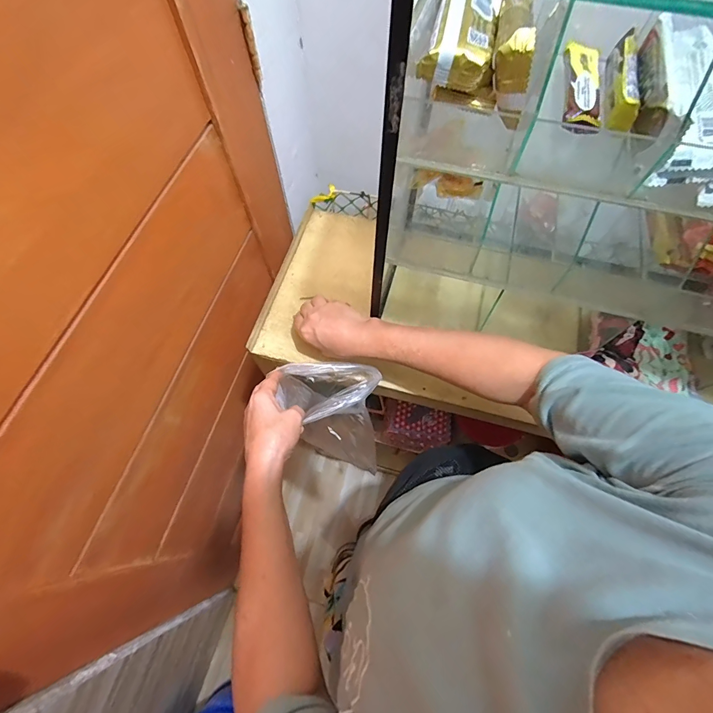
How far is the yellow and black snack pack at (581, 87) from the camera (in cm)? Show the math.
Opposite edges: (582, 43), (580, 133)
Actual size ~ 8.0 cm
Apparent size = sqrt((582 - 580)**2 + (133 - 43)**2) = 90 px
Focal length ~ 360 px
Depth = focal length * actual size / apparent size = 360 * 8.0 / 90 = 32.0 cm
